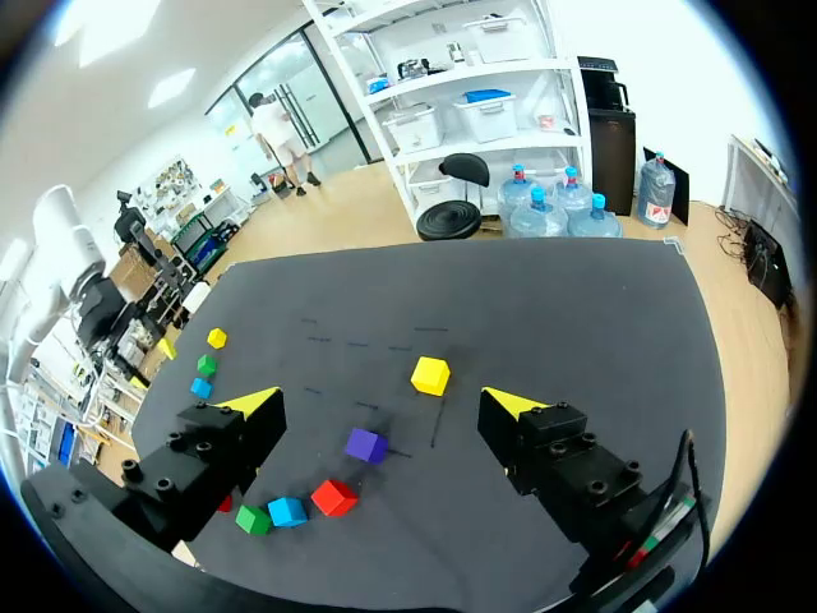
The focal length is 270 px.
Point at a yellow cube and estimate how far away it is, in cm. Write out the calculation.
Pixel: (432, 373)
Opposite edges: (415, 369), (446, 381)
Span in pixels = sqrt((446 - 415)^2 + (381 - 369)^2) = 33 px
Actual span ≈ 3.6 cm
Depth = focal length * actual span / span in pixels = 270 * 3.6 / 33 = 29.5 cm
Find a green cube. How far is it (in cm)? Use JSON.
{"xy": [208, 367], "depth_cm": 45.3}
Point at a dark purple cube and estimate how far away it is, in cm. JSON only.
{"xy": [367, 446], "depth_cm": 24.0}
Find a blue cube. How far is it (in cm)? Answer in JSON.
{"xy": [287, 514], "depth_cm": 20.4}
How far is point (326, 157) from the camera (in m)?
3.682
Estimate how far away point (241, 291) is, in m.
0.663
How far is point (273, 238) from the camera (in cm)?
310.9
